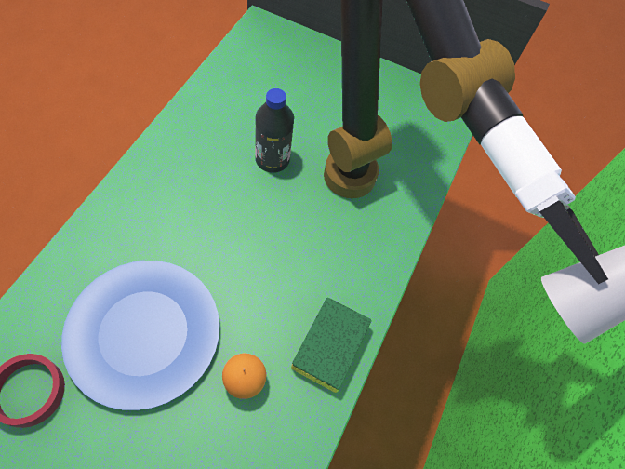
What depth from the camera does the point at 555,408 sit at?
0.770 metres

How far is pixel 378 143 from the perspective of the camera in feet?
2.613

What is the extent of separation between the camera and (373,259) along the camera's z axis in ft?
2.735

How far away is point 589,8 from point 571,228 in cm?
216.7

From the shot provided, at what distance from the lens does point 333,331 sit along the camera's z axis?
739mm

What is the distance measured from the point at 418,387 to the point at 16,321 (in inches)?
39.47

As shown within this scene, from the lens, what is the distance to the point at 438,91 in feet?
1.907

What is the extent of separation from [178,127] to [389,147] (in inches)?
15.02

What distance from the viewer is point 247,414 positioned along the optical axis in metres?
0.701

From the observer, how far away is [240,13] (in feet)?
6.537

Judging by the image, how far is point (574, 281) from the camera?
503 millimetres

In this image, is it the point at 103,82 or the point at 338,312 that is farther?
the point at 103,82

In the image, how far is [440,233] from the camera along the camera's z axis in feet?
5.290

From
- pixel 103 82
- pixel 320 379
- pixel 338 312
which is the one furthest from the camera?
pixel 103 82

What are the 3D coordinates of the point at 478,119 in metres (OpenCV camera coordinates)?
(0.177, -0.123, 0.559)

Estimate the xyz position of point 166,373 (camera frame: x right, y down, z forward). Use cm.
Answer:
(-20.2, 19.3, 70.7)

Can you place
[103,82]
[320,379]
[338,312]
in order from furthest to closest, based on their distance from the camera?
[103,82]
[338,312]
[320,379]

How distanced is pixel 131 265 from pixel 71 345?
0.460ft

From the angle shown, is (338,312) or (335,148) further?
(335,148)

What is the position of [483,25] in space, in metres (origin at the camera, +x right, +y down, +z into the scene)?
(0.294, -0.361, 0.904)

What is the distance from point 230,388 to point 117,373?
164 millimetres

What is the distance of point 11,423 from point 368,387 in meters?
0.911

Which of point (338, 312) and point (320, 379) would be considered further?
point (338, 312)
